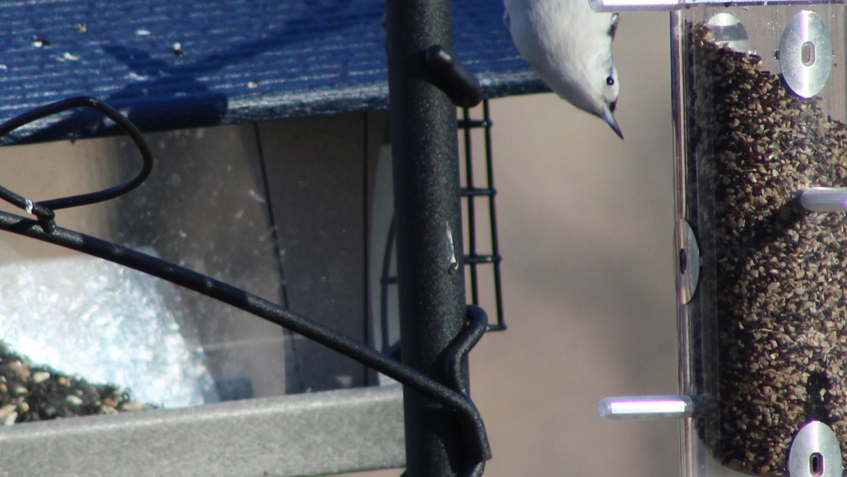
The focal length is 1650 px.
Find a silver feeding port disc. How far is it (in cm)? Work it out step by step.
Location: (806, 54)
Edge pixels: (805, 98), (806, 11)
Span in the image = sqrt((806 - 805)**2 + (98 - 11)**2) = 87 px
Actual span ~ 3.5 cm
Distance from the camera = focal length * actual span / span in the image = 1650 * 3.5 / 87 = 66.4 cm
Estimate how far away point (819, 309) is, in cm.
65.7
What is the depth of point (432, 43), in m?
0.59
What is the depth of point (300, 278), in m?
0.81
